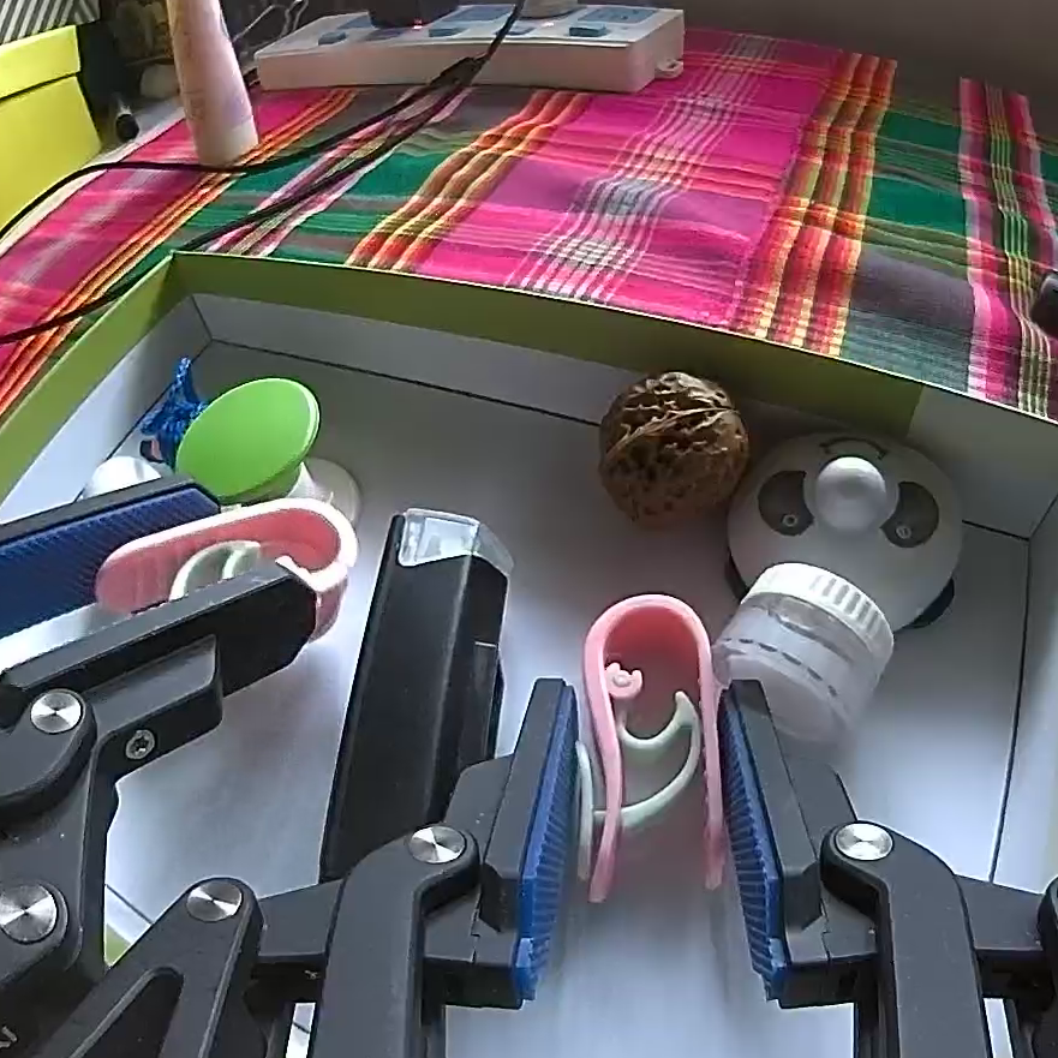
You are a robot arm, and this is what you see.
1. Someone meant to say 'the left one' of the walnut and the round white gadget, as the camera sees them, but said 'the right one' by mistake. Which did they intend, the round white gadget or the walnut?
the walnut
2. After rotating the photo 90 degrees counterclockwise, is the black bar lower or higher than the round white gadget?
lower
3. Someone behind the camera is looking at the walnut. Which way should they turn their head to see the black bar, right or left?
left
